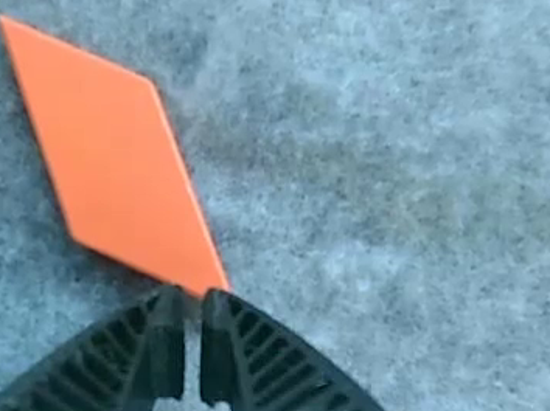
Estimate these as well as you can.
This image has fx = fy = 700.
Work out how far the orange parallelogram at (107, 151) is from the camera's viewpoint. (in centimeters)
Its depth is about 13.3 cm.
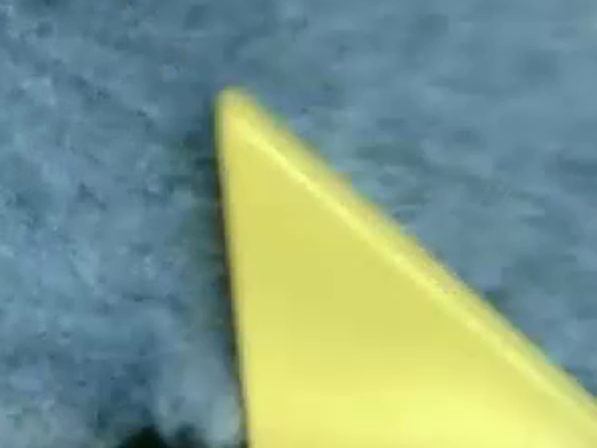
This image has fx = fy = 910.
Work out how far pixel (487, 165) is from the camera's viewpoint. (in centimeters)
Its depth is about 9.8 cm.
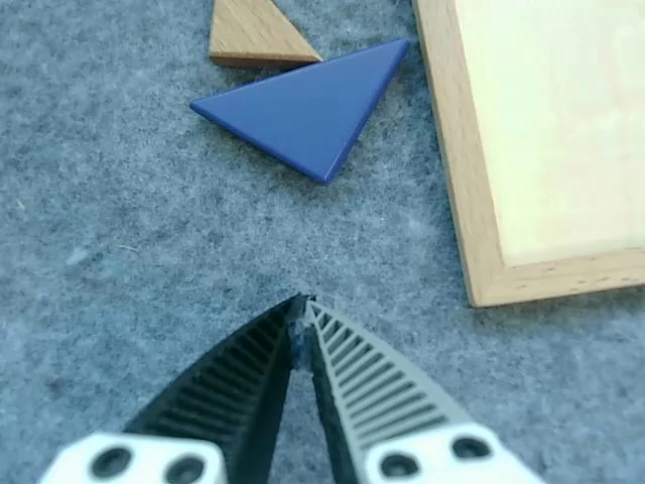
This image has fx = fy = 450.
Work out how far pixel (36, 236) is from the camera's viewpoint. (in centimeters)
Its depth is about 14.3 cm.
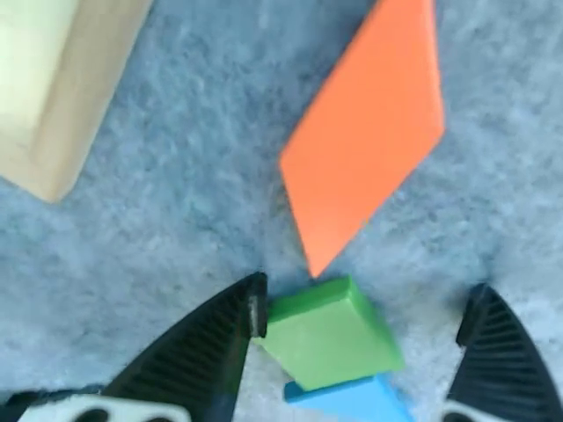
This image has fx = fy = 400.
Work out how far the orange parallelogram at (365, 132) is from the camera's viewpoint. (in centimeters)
Its depth is about 8.1 cm.
